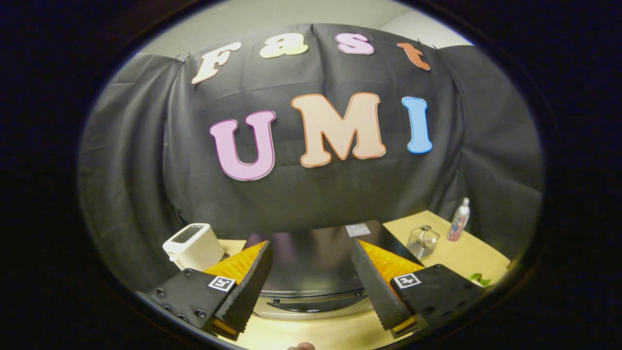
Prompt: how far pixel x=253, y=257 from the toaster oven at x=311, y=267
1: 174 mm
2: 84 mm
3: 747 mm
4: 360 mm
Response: 1

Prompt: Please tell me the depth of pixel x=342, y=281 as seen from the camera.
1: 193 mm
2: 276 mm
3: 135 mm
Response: 1

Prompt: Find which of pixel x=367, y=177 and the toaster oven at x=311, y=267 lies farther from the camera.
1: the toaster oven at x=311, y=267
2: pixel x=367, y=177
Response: 2

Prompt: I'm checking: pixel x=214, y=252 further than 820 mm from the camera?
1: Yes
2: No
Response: 2

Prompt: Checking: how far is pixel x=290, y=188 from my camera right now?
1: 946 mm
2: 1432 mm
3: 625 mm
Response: 3

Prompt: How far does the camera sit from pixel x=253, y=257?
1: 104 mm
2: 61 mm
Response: 1

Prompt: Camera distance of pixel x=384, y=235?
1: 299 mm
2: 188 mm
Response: 1

